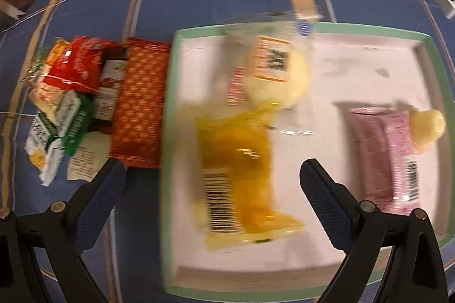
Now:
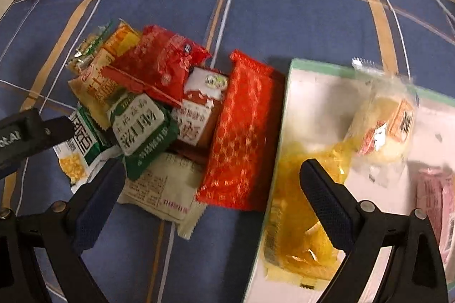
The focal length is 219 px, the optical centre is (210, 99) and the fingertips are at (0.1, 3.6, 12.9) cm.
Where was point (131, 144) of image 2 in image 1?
[62, 127]
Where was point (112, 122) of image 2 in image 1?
[56, 117]
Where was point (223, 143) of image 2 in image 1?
[122, 114]
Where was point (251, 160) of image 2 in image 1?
[152, 124]
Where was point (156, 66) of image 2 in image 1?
[75, 67]
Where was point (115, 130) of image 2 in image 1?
[57, 122]
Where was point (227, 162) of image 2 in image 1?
[128, 128]
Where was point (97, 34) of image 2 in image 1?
[43, 53]
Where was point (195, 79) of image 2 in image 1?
[107, 69]
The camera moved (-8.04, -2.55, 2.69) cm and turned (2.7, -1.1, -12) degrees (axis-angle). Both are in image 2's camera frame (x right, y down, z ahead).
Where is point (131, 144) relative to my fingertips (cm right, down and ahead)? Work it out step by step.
Same point in image 1: (62, 127)
Lens distortion: too large to triangulate
Estimated depth ~ 14.0 cm
Right of the camera ~ -5.4 cm
Down from the camera ~ 3.0 cm
Offset = (right, down, depth) - fingertips = (-5.4, 3.0, 14.0) - (0.1, 3.6, 12.9) = (-5.5, -0.6, 1.1) cm
Is that point where the fingertips would close? no
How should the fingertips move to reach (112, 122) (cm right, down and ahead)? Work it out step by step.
Same point in image 1: (56, 117)
Lens distortion: too large to triangulate
Estimated depth ~ 16.3 cm
Right of the camera ~ -7.9 cm
Down from the camera ~ 1.8 cm
Offset = (right, down, depth) - fingertips = (-7.9, 1.8, 16.3) - (0.1, 3.6, 12.9) = (-8.0, -1.8, 3.4) cm
Is that point where the fingertips would close? no
